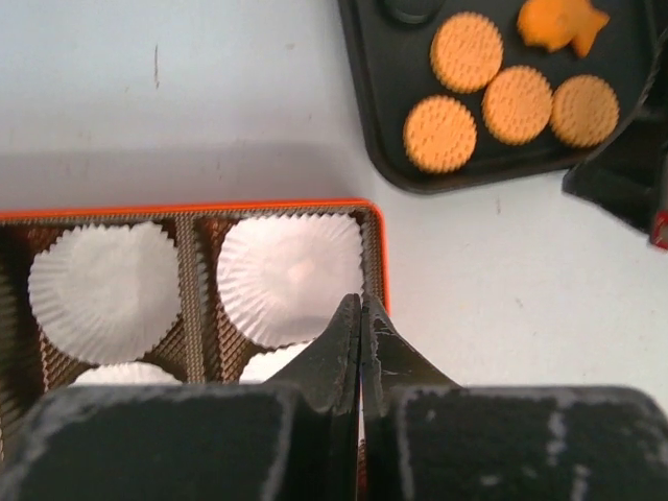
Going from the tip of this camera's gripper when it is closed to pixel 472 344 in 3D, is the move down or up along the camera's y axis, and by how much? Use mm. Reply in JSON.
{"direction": "down", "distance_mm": 48}

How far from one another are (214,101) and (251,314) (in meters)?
0.14

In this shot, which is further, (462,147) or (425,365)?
(462,147)

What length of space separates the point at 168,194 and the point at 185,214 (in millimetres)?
54

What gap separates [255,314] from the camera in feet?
0.91

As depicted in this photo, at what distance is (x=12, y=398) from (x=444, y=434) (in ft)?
1.00

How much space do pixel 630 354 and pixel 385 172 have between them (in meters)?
0.23

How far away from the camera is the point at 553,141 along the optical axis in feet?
0.99

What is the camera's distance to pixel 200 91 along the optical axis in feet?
0.94

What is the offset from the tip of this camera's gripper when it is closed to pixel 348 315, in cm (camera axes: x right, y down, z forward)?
(-0.5, 0.0, -2.5)

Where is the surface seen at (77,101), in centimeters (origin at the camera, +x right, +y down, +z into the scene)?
(-15.6, -9.1, 28.4)

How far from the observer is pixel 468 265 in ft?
1.00

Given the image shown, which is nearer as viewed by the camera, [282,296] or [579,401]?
[579,401]

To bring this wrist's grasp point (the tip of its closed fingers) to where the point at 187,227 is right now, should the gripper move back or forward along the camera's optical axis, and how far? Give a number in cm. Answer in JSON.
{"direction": "forward", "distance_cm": 9.6}

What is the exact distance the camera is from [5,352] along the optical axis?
25.8 cm

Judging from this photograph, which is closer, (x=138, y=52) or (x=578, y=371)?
(x=138, y=52)

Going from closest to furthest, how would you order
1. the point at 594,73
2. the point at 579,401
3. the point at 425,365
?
1. the point at 579,401
2. the point at 425,365
3. the point at 594,73

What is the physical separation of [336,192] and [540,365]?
190 millimetres

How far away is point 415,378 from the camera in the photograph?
8.0cm

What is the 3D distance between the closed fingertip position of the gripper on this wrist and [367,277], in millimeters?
127

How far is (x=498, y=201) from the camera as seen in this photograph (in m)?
0.30

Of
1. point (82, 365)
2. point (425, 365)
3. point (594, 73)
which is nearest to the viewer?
point (425, 365)

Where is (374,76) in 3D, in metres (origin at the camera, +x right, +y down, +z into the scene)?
(0.027, -0.114, 0.293)

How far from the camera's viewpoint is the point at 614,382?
0.32 meters

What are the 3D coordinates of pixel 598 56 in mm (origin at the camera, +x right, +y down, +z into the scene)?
(188, -137, 303)

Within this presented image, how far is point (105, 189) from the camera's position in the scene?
287 mm

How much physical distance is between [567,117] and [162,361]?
306mm
